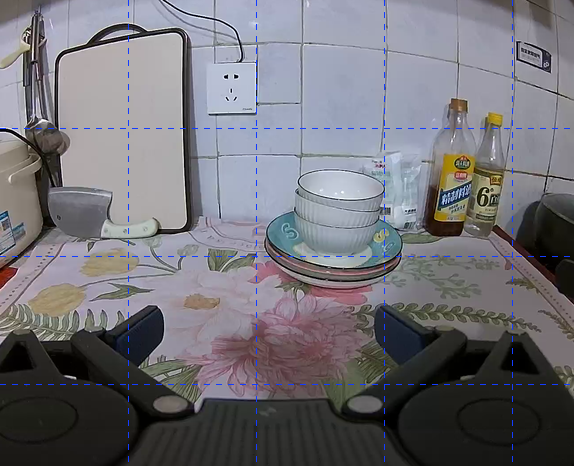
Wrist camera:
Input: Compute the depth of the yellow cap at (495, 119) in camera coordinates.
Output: 52.8 cm.
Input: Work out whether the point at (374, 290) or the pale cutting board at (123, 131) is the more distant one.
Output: That would be the pale cutting board at (123, 131).
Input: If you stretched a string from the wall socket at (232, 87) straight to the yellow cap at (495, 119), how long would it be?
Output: Estimated: 49.9 cm.
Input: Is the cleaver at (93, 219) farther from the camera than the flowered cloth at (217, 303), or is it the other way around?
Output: The cleaver, it's more distant.
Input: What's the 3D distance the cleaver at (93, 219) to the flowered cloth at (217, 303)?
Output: Looks like 33.5 cm.
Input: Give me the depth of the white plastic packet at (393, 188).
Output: Its depth is about 58.3 cm.
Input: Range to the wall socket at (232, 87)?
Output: Estimated at 53.5 cm.
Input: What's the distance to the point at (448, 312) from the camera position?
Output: 38.9 cm from the camera.
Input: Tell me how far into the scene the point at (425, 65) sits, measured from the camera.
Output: Close to 52.9 cm.
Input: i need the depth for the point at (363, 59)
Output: Depth: 52.7 cm.
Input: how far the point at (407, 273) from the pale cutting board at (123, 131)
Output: I'd say 52.9 cm.
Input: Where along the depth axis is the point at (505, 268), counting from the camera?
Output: 49.3 cm, roughly.
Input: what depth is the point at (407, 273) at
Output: The depth is 47.7 cm.
